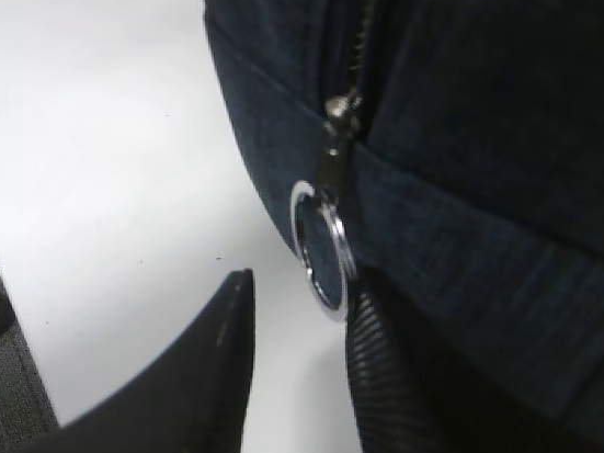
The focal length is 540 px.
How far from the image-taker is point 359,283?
109 mm

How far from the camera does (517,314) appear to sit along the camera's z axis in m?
0.10

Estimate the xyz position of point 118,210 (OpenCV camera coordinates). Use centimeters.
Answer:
(-7.8, -0.7, 23.0)

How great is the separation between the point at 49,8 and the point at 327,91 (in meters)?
0.32

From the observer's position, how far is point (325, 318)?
18.9cm

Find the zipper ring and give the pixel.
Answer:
(320, 249)

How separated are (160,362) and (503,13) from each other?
2.65 inches

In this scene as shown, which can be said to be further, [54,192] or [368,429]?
[54,192]

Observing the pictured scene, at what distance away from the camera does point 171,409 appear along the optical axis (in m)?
0.07

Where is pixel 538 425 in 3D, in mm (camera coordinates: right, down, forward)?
(29, 24, 67)

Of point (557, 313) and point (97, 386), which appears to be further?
point (97, 386)

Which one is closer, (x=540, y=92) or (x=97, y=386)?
(x=540, y=92)

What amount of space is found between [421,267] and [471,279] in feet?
0.04

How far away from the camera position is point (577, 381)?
103 mm

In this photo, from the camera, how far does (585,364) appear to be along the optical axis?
9.9 centimetres

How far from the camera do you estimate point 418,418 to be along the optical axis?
0.07 m

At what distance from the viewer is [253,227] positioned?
216 mm
